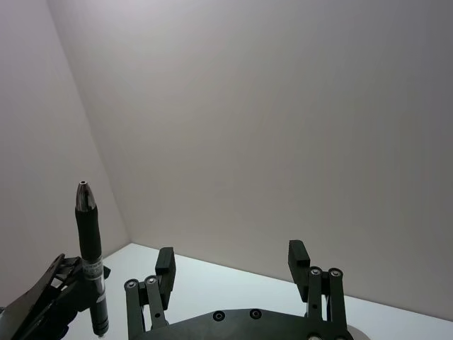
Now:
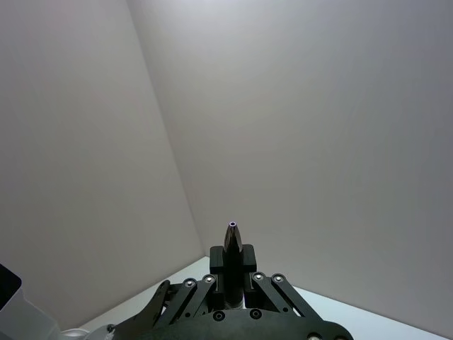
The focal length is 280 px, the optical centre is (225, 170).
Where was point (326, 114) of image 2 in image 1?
[233, 100]
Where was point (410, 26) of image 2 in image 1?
[297, 25]
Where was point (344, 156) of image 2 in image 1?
[248, 139]
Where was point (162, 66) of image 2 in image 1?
[72, 42]
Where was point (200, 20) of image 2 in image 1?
out of view
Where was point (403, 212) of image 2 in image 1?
[295, 189]
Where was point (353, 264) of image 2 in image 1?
[258, 237]
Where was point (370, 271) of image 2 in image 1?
[272, 242]
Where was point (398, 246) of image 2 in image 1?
[292, 219]
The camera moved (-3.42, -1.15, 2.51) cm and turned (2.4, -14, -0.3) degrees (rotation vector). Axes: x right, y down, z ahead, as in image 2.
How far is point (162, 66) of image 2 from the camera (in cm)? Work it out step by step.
Match in image 1: (72, 42)
Lens distortion: small
Corrected for the turn = (72, 42) rotated by (-2.4, 14, 0.3) degrees = (154, 66)
Shift in x = 154 - 162 = -8 px, too small to triangulate
Estimated depth ≈ 84.1 cm
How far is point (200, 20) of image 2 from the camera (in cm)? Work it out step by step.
Match in image 1: out of view, so can't triangulate
Estimated depth ≈ 64.5 cm
